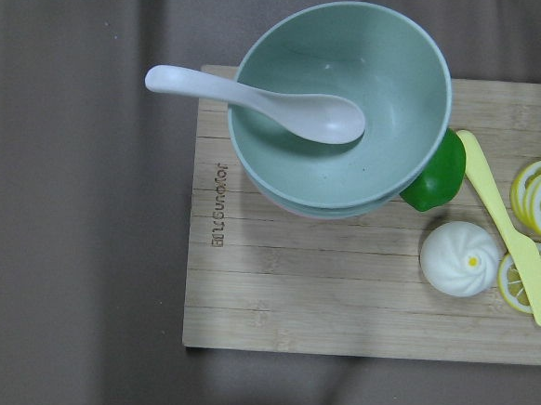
Of the wooden board near (348, 293) and the green bowl near (386, 51), which sits deeper in the scene?
=> The wooden board
How far into the scene is the surface at (310, 327), counting from the camera?
=> 35.8 cm
Estimate how far from the lens the surface at (43, 52) is.
=> 38.6 cm
